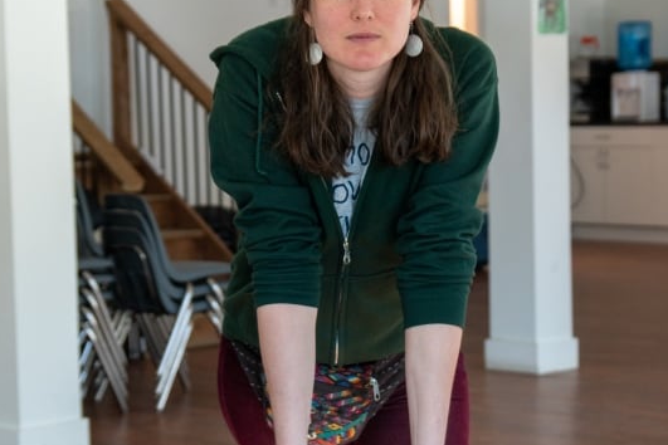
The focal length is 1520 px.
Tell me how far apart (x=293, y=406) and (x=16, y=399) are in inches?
136

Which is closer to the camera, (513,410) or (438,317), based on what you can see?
(438,317)

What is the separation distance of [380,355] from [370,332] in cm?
4

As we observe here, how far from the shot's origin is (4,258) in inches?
208

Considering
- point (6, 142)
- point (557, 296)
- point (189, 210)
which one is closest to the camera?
point (6, 142)

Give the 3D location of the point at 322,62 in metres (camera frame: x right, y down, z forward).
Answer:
(-0.02, -0.22, 2.03)

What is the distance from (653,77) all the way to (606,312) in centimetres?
483

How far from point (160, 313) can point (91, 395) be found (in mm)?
595

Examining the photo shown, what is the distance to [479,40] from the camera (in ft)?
6.95

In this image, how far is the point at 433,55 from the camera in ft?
6.64

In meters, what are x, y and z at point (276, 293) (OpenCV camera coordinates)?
(-0.08, 0.09, 2.01)

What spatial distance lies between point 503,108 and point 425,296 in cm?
512

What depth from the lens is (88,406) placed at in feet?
21.2

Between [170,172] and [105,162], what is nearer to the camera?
[105,162]

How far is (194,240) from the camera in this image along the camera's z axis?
857cm

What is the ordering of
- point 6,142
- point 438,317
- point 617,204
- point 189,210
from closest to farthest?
point 438,317 < point 6,142 < point 189,210 < point 617,204

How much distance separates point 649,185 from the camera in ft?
42.9

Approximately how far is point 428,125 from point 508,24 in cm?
503

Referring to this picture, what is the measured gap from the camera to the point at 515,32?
6.90 meters

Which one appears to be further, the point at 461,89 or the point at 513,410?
the point at 513,410

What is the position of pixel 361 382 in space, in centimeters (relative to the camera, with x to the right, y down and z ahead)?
(4, 23, 220)

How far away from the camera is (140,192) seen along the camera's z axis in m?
9.06

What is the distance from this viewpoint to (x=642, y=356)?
24.0 feet
